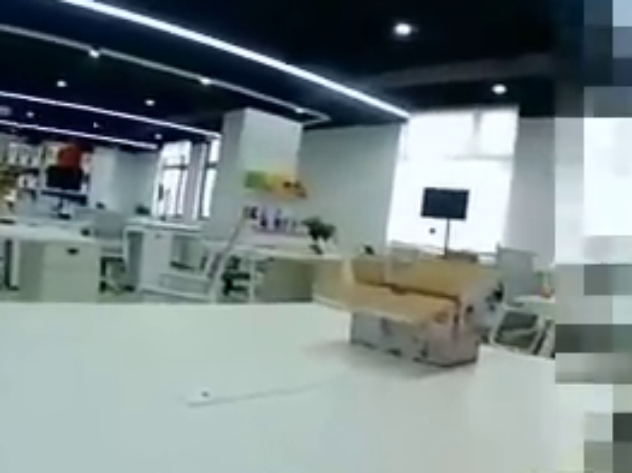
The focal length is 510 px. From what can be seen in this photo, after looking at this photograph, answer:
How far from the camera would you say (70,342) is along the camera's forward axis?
0.781m

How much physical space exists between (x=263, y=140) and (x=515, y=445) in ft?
17.217

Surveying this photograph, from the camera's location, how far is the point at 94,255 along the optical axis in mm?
3271

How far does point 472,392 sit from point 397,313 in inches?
7.44

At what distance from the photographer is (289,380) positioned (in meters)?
0.742

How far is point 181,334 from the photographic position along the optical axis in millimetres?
951

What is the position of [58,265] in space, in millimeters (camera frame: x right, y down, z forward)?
(-1735, 177, 3080)

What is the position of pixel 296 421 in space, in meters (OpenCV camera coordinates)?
(-0.028, 0.219, 0.579)

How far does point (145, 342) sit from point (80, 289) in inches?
105.39

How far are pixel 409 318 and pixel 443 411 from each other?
21.1 cm

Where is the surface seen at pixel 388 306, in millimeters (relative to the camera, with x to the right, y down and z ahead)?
(126, 123, 883)

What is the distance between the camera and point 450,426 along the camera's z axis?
23.31 inches

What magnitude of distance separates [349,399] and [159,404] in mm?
259

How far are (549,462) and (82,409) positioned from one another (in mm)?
531

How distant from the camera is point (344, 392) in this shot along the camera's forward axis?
27.85 inches

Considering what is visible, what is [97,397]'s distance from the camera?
0.567 m

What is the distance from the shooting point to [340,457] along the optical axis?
485 mm

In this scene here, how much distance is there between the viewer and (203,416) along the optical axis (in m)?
0.558
